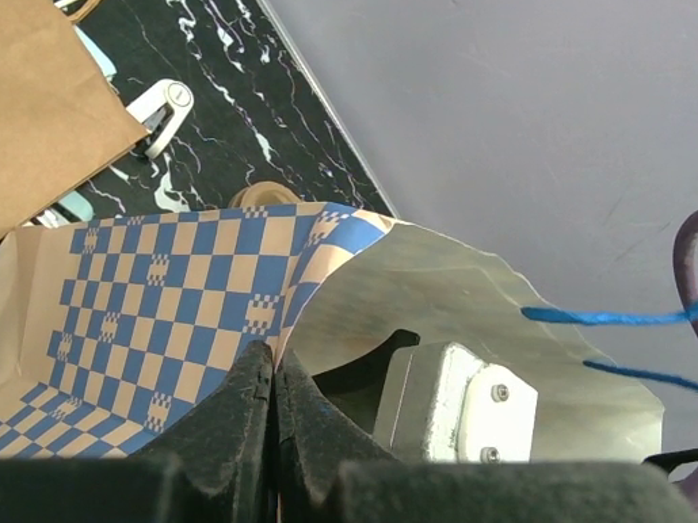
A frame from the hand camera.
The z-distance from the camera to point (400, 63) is 24.5in.
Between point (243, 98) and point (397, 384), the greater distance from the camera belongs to point (243, 98).
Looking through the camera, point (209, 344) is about 7.0in away.
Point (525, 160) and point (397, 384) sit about 18.8in from each other.
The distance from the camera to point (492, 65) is 22.9in.
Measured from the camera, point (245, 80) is 21.9in away.
